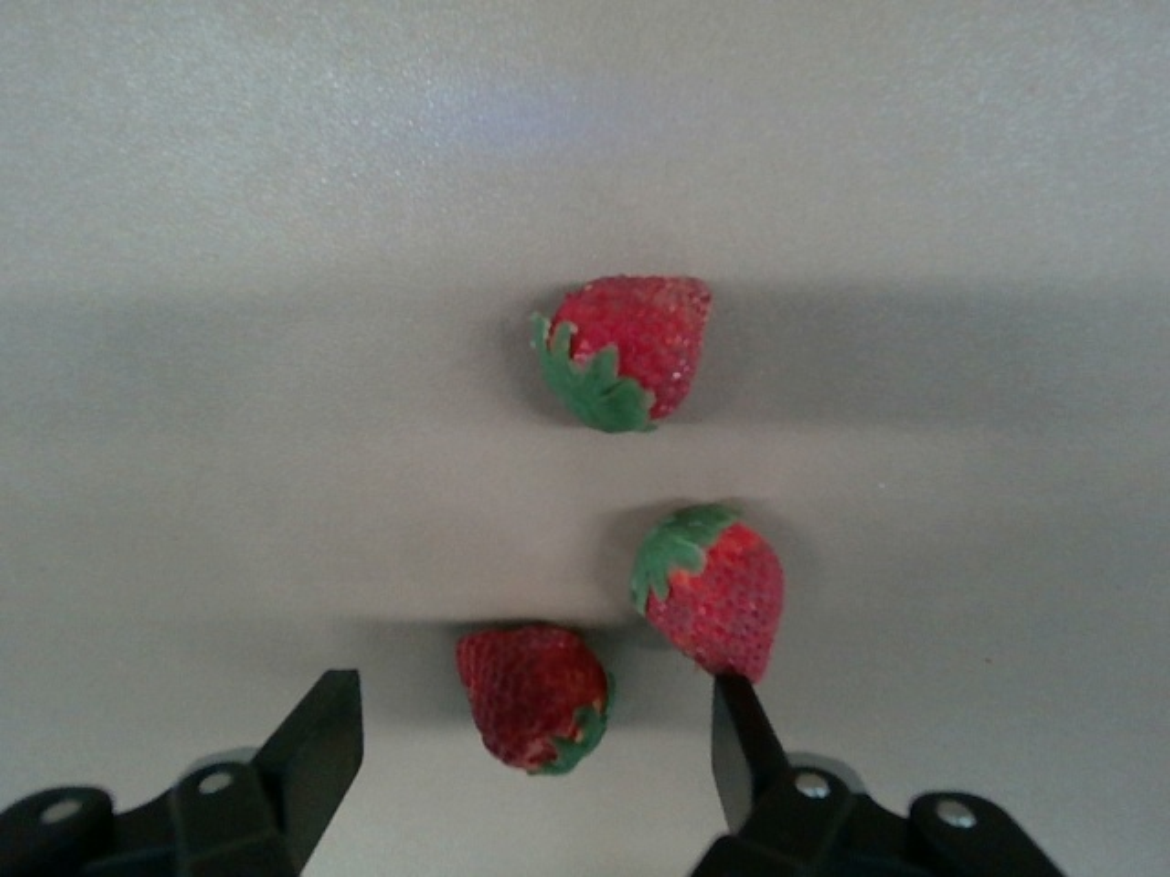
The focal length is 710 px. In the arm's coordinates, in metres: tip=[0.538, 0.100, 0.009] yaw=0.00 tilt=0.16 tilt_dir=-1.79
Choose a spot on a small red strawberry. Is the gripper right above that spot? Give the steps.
Small red strawberry: pixel (618, 348)
Going straight down, the gripper lands at: (543, 698)
Error right in the picture ≈ 0.018 m
Error up in the picture ≈ 0.083 m
Picture right, in the arm's axes = (cos(yaw), sin(yaw)) = (cos(0.00), sin(0.00)) = (1.000, 0.000)
Picture up, in the arm's axes = (-sin(yaw), cos(yaw)) = (0.000, 1.000)
Move = error right × picture right + error up × picture up = 0.018 × (1.000, 0.000) + 0.083 × (0.000, 1.000) = (0.018, 0.083) m
Target = tip + move = (0.538, 0.100) + (0.018, 0.083) = (0.556, 0.183) m
Length of the move = √(0.018² + 0.083²) = 0.085 m
Lined up (within 0.02 m)? 0.085 ≥ 0.02, so no
